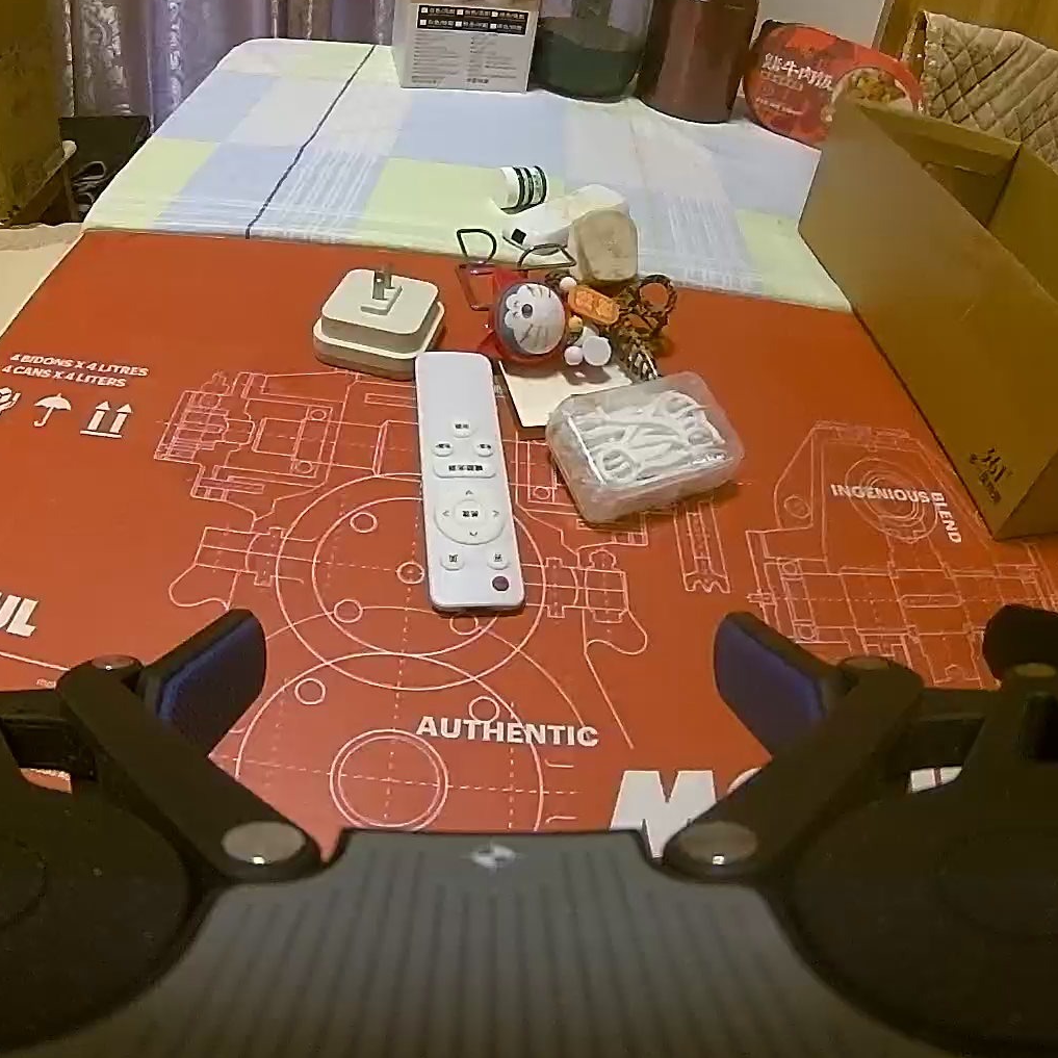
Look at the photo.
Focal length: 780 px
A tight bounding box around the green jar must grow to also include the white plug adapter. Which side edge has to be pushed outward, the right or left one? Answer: left
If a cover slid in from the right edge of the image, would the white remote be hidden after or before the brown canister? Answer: after
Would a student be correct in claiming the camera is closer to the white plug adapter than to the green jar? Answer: yes
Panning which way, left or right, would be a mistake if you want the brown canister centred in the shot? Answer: left
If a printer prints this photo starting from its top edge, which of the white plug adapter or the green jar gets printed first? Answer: the green jar
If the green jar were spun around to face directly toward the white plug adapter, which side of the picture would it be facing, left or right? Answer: left
